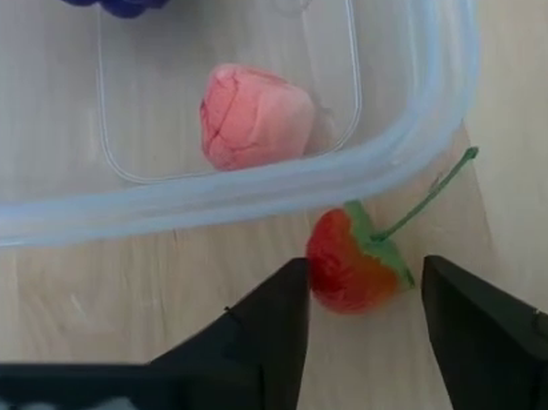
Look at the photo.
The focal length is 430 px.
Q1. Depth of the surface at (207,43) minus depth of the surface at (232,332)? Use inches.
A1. 2.6

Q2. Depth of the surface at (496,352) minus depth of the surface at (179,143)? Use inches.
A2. -2.7

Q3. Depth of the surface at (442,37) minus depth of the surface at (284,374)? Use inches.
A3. 1.5

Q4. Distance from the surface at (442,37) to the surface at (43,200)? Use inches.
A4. 5.0

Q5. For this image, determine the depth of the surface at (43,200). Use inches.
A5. 5.5

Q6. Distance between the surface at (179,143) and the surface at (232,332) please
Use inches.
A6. 3.1

